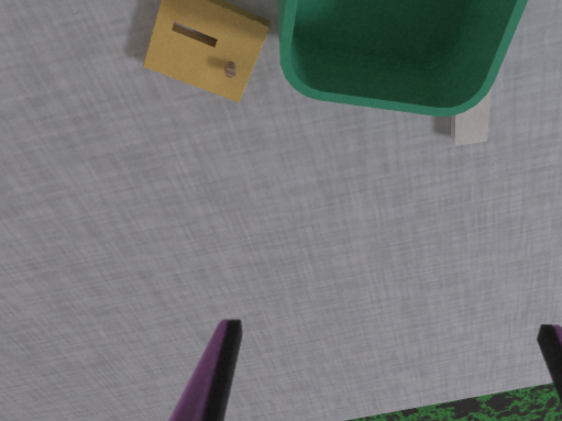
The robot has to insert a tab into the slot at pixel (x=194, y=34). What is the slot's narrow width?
0.005 metres

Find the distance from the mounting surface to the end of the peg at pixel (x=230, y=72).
0.009 metres

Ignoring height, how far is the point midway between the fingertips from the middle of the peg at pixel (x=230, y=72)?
0.082 metres

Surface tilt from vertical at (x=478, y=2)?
0°

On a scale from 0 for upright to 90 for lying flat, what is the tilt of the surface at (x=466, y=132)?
90°

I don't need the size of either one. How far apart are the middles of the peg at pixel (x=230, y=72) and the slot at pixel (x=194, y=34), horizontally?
0.027 metres

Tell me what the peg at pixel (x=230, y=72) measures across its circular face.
0.007 metres

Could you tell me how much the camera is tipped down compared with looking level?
51°

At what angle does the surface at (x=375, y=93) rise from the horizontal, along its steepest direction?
89°

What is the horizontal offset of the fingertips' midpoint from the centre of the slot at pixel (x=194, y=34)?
0.083 metres

